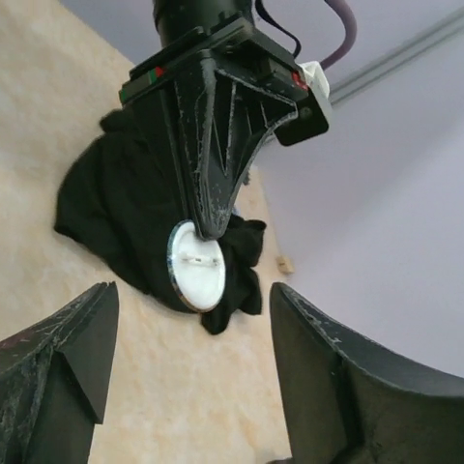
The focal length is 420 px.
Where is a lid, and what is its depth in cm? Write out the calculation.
Pixel: (194, 255)
Edge pixels: (192, 222), (201, 311)
Apparent span = √((201 - 192)² + (311 - 222)²) = 89 px
Real span ≈ 4.1 cm
Depth = focal length · real span / apparent span = 420 · 4.1 / 89 = 19.3 cm
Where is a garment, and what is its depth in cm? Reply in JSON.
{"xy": [118, 208], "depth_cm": 45.1}
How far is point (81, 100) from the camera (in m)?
0.526
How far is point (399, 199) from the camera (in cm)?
75.5
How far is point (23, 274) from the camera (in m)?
0.354
